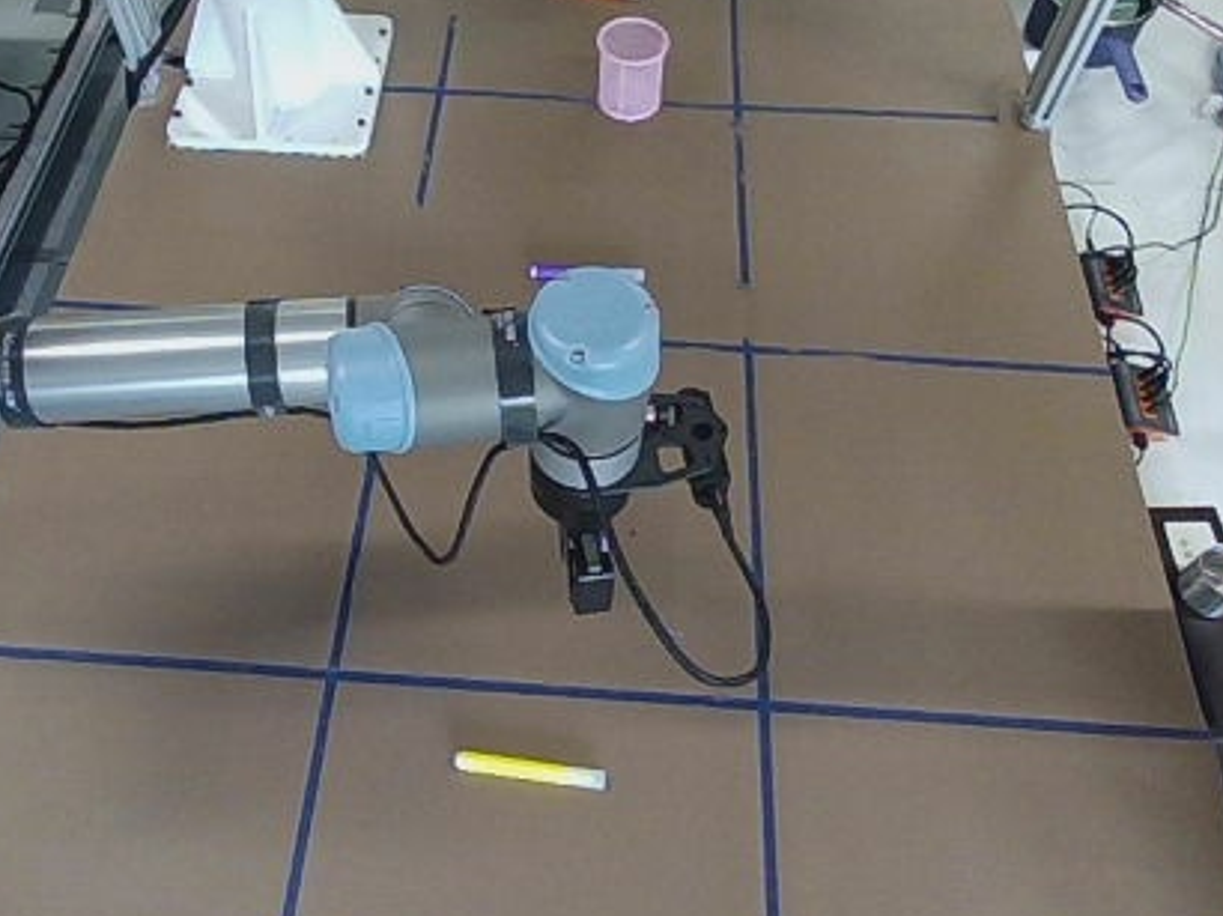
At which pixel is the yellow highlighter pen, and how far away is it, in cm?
(484, 765), 97.0 cm
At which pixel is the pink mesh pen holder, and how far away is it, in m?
(630, 70), 1.383 m
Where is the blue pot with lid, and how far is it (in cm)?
(1135, 4), 163.6 cm
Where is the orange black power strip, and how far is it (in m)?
(1143, 383), 1.292 m
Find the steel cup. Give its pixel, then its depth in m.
(1221, 580), 1.100 m
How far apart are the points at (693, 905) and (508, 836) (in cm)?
16.3
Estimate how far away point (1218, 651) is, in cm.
107.3
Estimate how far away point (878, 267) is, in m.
1.312
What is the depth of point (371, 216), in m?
1.356
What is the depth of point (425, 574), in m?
1.085
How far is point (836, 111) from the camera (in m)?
1.463
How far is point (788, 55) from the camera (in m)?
1.535
